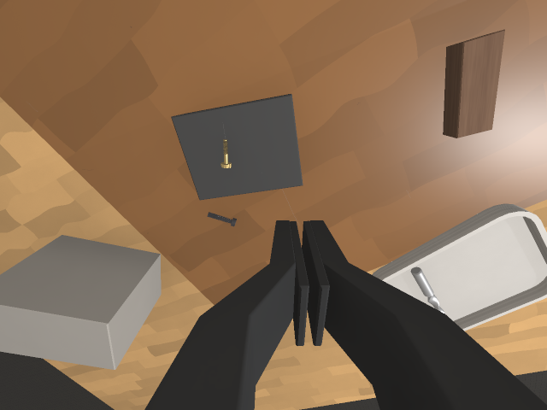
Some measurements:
Which lies at the greater depth: the box located at (248, 146) or the tray located at (479, 266)? Answer in a sentence.
Answer: The tray is further away.
Estimate the camera's range to the bolt located at (226, 155). Report lengths in inches. Tell me briefly.
Answer: Around 6.1 inches.
I want to know how far the block located at (472, 84) is from the camera. Report lengths in inches. Tell me briefly.
Answer: 5.7 inches.
In this image, which is closer: the point at (102, 373) or the point at (32, 213)? Tell me briefly.
Answer: The point at (32, 213), it seems.
I wonder if the point at (163, 320) is further away from the camera than the point at (391, 144). Reply YES or NO.
Answer: YES
Which has more distance from the camera: the point at (429, 162) or the point at (205, 117)? Answer in a sentence.
Answer: The point at (429, 162), it's more distant.
How far away from the viewer does the point at (4, 277) sit? Report lengths in inches. Tell me briefly.
Answer: 7.1 inches.
How far apart, point to point, are the box located at (248, 146) and the point at (429, 162)? Report lengths in inches. Tell me briefly.
Answer: Estimated: 5.7 inches.
